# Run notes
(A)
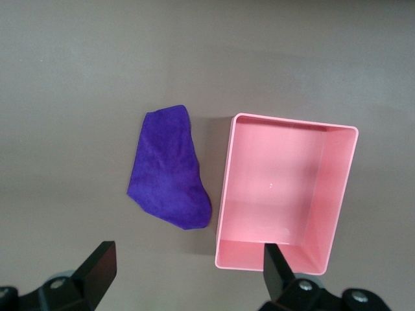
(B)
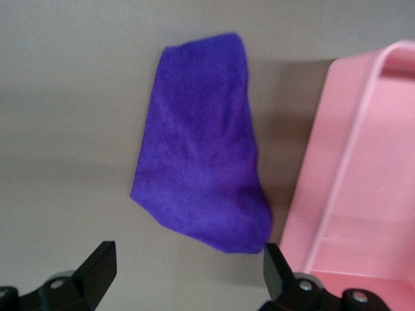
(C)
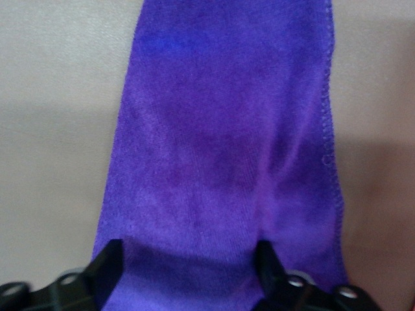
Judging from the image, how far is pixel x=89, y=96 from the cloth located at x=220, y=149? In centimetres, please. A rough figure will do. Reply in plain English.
The distance from pixel x=89, y=96 to the cloth located at x=220, y=149 is 8 centimeters.
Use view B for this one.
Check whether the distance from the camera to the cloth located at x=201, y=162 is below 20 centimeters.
No
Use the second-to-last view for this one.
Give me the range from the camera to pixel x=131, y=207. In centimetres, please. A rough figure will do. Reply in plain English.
The range from the camera to pixel x=131, y=207 is 35 centimeters.
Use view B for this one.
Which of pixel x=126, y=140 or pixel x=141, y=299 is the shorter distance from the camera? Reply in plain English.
Of pixel x=126, y=140 and pixel x=141, y=299, the camera is closer to pixel x=126, y=140.
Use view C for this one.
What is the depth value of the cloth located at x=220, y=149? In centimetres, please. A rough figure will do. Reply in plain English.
Measured from the camera, the cloth located at x=220, y=149 is 13 centimeters away.
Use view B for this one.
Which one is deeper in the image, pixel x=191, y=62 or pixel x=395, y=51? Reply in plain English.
Between pixel x=395, y=51 and pixel x=191, y=62, the greater distance from the camera belongs to pixel x=191, y=62.
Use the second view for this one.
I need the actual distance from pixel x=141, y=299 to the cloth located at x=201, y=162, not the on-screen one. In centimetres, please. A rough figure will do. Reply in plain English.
The distance from pixel x=141, y=299 to the cloth located at x=201, y=162 is 26 centimeters.
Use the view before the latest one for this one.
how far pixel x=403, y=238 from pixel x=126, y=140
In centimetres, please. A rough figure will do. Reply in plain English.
Measured in 3D, the distance from pixel x=403, y=238 to pixel x=126, y=140 is 41 centimeters.
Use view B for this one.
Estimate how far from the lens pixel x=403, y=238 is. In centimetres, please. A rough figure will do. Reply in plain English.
Seen from the camera, pixel x=403, y=238 lies at a depth of 36 centimeters.
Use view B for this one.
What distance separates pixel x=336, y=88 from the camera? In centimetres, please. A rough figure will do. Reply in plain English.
As far as I can tell, pixel x=336, y=88 is 25 centimeters from the camera.
